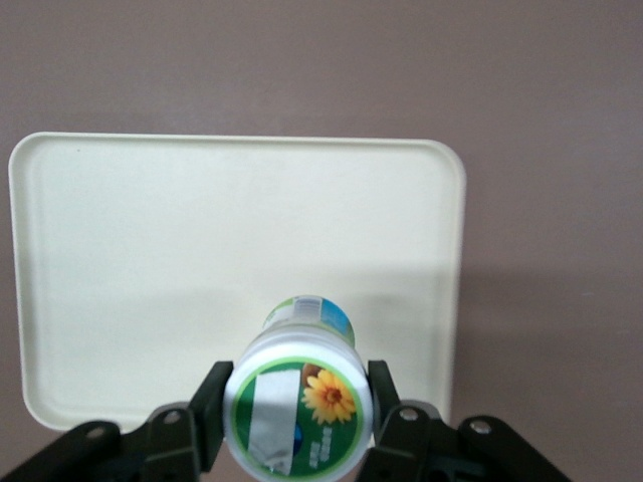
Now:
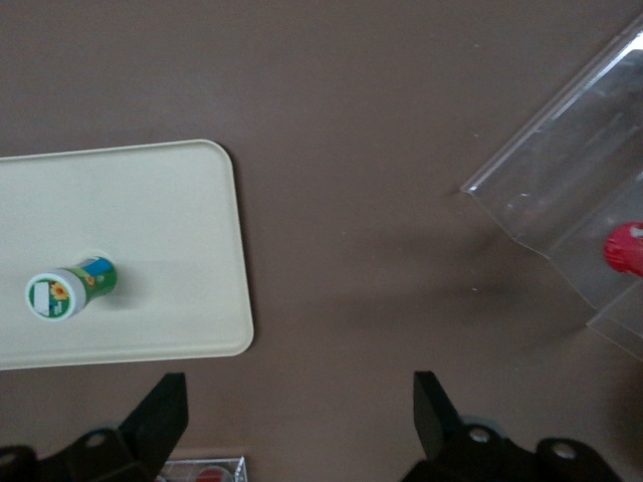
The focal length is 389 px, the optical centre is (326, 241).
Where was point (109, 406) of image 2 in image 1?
out of view
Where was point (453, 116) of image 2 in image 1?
out of view
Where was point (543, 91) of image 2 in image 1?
out of view
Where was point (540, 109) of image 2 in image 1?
out of view
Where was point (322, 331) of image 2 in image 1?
[532, 427]
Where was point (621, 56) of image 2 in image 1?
out of view
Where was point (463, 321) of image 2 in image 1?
out of view
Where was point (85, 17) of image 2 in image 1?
out of view
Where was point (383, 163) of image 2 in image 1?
out of view
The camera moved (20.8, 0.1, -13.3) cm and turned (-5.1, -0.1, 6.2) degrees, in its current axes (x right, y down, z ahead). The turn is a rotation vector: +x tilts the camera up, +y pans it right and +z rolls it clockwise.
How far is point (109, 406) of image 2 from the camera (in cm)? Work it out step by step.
Match in image 1: out of view, so can't triangulate
Depth ≈ 52.4 cm
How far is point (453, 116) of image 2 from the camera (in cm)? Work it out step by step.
Match in image 1: out of view, so can't triangulate
Depth ≈ 43.4 cm
